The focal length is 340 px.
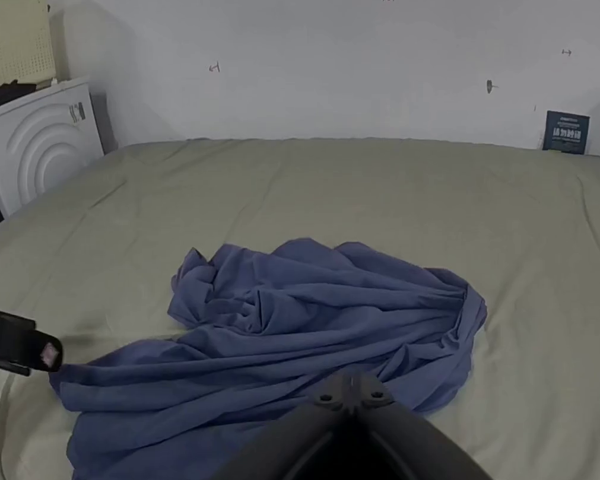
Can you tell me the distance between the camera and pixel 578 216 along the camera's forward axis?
47.3 centimetres

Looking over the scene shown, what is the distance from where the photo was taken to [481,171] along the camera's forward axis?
26.71 inches

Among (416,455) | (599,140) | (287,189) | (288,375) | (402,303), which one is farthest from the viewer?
(599,140)

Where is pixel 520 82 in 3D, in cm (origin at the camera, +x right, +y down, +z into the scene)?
(66.6, -49.4, 81.1)

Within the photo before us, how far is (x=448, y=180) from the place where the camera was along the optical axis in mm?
644

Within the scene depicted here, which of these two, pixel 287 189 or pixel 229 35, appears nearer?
pixel 287 189

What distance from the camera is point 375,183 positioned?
25.84 inches

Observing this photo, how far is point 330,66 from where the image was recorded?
1.033 meters

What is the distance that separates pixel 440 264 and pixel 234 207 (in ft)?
1.249

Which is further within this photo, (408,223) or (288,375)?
(408,223)

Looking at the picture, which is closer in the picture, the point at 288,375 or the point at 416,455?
the point at 416,455

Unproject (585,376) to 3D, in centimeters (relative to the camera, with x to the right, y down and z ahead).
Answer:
(28.4, 14.4, 23.9)

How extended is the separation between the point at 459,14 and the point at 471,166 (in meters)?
0.527

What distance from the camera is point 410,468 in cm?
5.9

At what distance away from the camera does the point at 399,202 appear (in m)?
0.580

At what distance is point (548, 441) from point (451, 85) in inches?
39.90

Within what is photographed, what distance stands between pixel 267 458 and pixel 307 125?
117.9cm

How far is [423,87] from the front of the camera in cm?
95.6

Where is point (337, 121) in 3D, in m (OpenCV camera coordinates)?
(0.125, -0.414, 1.128)

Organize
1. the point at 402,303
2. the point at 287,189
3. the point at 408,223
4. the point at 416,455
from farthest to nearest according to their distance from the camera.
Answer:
the point at 287,189 > the point at 408,223 > the point at 402,303 > the point at 416,455

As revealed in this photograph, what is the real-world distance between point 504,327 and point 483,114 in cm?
86.0

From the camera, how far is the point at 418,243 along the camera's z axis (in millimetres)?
469

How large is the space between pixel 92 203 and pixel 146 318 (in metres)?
0.499
